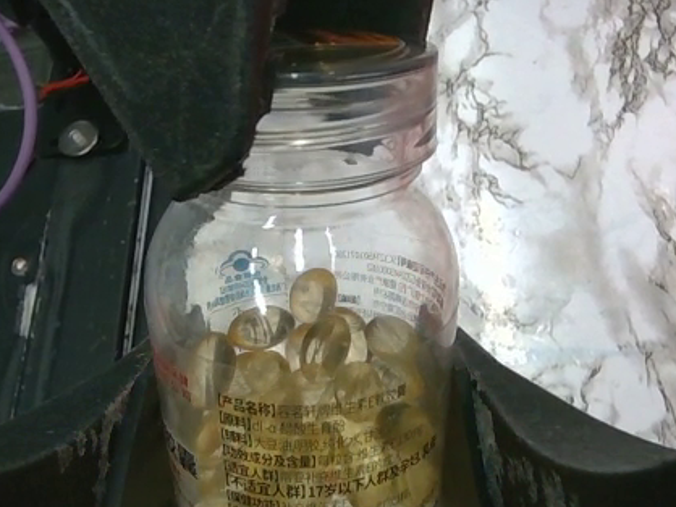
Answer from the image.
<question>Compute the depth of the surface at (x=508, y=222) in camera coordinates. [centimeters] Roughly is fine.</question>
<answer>~39 centimeters</answer>
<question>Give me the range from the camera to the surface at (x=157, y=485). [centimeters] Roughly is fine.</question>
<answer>~11 centimeters</answer>
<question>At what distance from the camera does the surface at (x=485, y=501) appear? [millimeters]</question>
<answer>~87 millimeters</answer>
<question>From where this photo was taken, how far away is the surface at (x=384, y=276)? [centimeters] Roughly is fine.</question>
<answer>~9 centimeters</answer>
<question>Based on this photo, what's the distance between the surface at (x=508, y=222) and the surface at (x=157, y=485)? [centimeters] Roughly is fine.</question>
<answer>~31 centimeters</answer>
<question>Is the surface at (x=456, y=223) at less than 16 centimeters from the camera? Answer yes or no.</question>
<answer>no</answer>
